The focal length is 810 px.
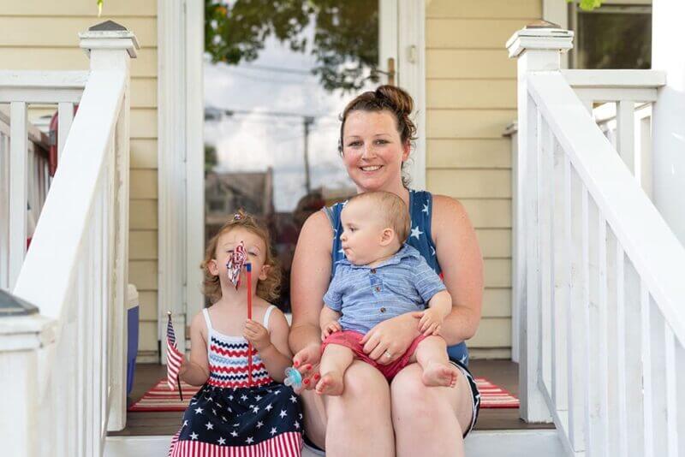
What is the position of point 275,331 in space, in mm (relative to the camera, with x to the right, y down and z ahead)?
(-189, 290, 2279)

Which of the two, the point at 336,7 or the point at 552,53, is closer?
the point at 552,53

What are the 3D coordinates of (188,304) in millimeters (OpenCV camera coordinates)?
(-747, 368, 3945)

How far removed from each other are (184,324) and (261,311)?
1.73m

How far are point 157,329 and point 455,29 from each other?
2078 mm

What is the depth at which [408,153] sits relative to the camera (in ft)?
8.00

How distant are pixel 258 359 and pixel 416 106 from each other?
212 centimetres

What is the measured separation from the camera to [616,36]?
4.46 meters

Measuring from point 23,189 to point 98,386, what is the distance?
78 centimetres

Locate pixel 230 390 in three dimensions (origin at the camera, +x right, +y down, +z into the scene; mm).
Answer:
(-305, 443, 2217)

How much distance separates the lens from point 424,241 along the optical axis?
7.39ft

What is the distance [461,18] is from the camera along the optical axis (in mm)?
4047

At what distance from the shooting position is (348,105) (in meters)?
2.35

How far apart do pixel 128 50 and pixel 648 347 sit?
1.63 metres

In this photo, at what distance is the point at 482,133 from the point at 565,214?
6.21ft

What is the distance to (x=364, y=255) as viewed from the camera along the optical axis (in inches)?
81.2

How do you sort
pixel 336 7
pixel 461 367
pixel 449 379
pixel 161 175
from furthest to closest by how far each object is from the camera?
1. pixel 336 7
2. pixel 161 175
3. pixel 461 367
4. pixel 449 379

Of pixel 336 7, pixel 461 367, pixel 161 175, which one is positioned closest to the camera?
pixel 461 367

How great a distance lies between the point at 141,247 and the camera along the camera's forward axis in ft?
12.9

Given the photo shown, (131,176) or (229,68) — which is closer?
(131,176)

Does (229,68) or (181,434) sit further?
(229,68)

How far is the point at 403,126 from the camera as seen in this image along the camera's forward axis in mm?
2330

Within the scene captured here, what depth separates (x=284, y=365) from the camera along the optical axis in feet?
7.25
